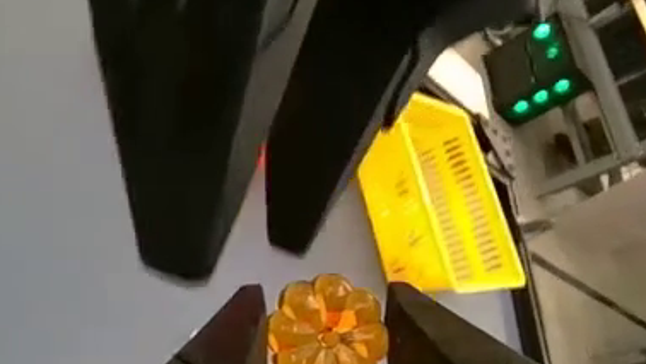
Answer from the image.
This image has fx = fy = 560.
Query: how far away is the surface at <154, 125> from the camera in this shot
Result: The camera is 77mm from the surface at <154, 125>.
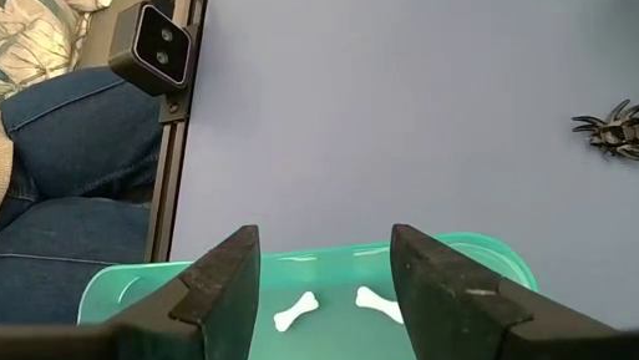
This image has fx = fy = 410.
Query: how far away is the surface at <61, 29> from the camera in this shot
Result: The camera is 1938mm from the surface at <61, 29>.
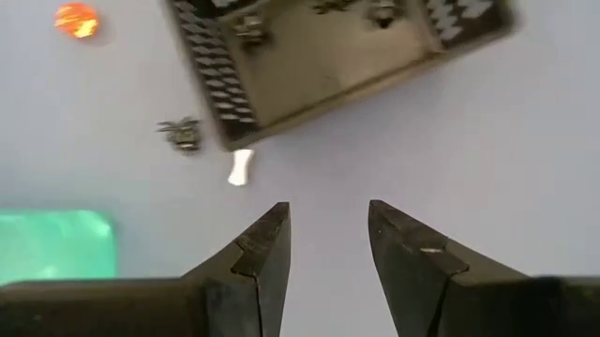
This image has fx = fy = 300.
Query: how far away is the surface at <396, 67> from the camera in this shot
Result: The camera is 196mm from the surface at <396, 67>.
